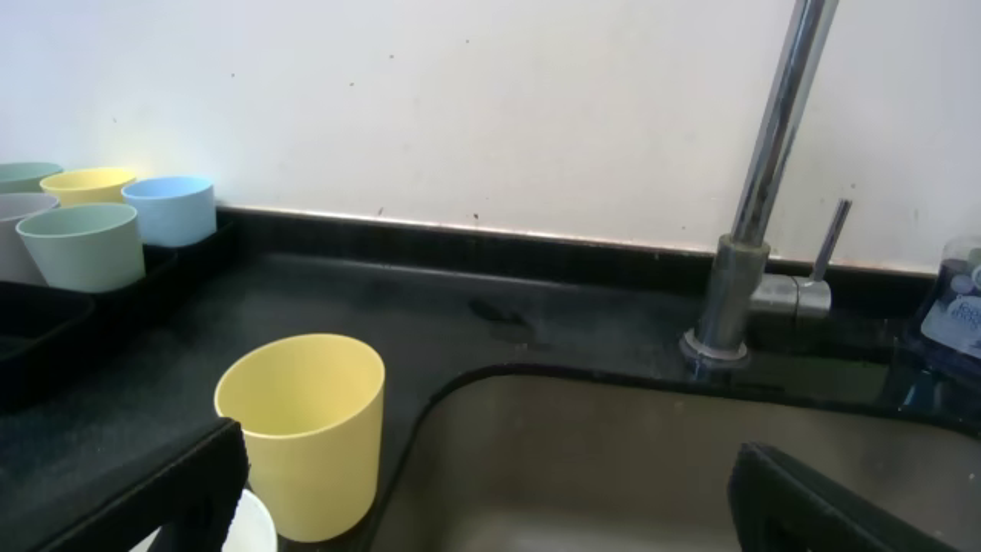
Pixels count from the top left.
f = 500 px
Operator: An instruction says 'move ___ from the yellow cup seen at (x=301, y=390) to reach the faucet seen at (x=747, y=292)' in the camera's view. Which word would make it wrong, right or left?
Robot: left
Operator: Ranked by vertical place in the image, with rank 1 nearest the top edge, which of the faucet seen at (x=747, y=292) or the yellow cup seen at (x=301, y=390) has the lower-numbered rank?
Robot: the faucet
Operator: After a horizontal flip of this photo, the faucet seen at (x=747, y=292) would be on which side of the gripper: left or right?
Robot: left
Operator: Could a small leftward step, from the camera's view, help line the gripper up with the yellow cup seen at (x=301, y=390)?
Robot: yes
